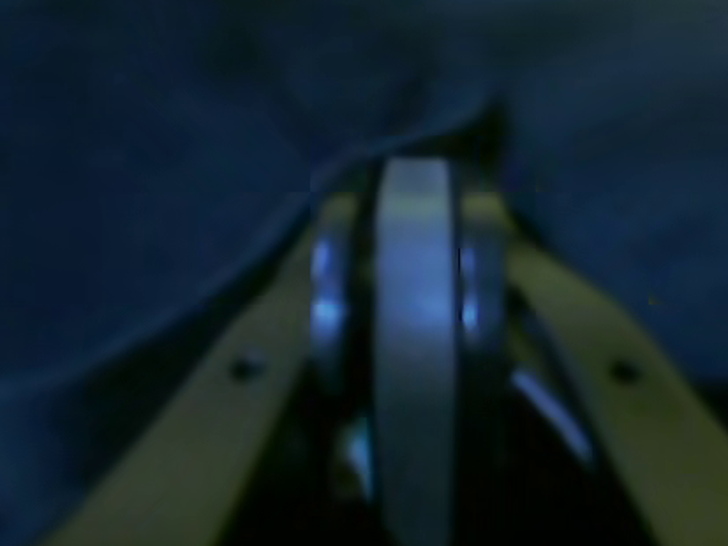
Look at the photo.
camera depth of the point at (397, 395) = 9.1 centimetres
distance from the point at (265, 457) to the point at (409, 14) = 8.9 centimetres
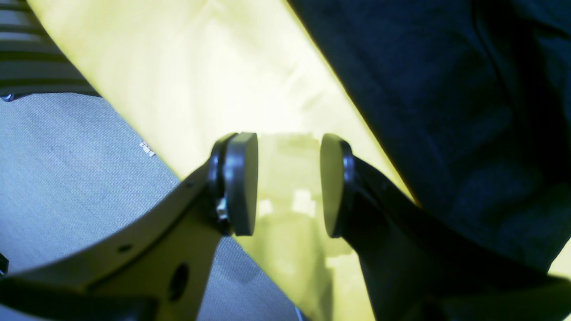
camera depth of the point at (214, 130) = 17.8 centimetres
distance from the point at (130, 149) to the point at (83, 55) = 85.0 centimetres
